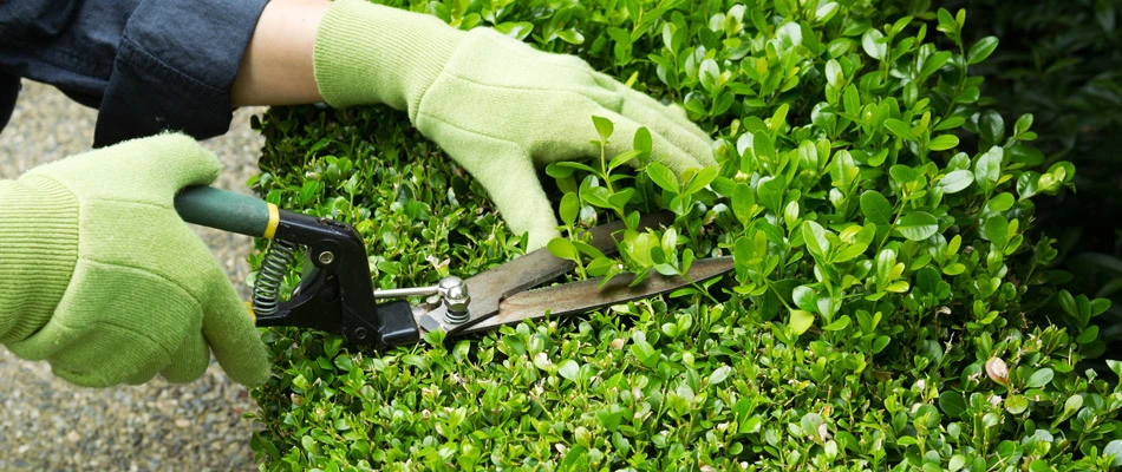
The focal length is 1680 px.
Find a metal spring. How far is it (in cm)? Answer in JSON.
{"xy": [272, 277], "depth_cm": 93.8}
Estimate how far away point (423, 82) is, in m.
1.022
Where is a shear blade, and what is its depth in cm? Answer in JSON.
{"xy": [594, 294], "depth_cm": 95.2}
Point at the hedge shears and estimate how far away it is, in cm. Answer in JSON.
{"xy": [444, 300], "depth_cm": 94.8}
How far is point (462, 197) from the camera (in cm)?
104.3
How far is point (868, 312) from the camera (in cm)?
92.2
